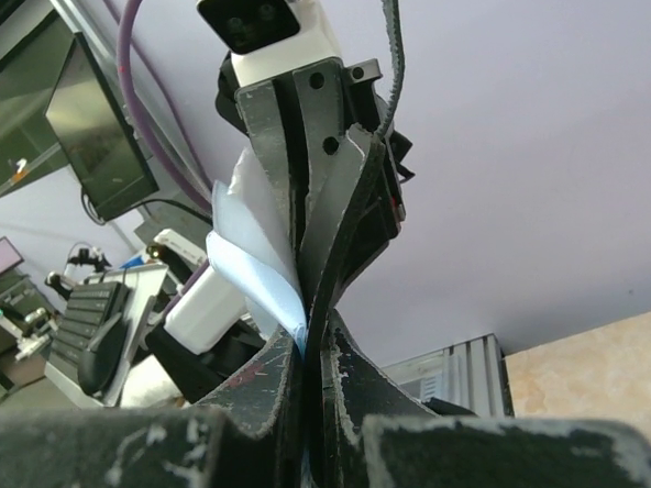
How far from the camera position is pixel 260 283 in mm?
132

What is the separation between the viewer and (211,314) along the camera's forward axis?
0.472 meters

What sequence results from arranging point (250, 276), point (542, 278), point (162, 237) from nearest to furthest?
point (250, 276) → point (542, 278) → point (162, 237)

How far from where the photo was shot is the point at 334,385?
87 millimetres

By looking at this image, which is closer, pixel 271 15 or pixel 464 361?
pixel 271 15

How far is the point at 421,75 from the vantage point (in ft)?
2.051

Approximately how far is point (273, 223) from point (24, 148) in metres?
4.674

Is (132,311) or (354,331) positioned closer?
(132,311)

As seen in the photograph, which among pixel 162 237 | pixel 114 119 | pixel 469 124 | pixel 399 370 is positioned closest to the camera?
pixel 114 119

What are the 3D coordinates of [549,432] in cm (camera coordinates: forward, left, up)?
(3.2, -1.5, -1.3)

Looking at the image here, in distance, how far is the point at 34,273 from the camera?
3.344 meters

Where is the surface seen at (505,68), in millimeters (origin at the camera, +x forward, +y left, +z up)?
(599, -227, 221)

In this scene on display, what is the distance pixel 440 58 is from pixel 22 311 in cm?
336.8

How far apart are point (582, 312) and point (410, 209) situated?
31.5 cm

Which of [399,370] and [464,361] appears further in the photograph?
[399,370]

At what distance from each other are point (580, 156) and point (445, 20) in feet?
0.825

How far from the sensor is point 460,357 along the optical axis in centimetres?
78.2

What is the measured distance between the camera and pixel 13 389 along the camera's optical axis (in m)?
5.134

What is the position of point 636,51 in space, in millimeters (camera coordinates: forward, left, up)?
(558, -368, 229)

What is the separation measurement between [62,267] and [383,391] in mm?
3889

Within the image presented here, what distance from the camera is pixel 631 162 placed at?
615 millimetres

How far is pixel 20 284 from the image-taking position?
10.686ft

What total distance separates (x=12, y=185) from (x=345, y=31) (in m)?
3.371
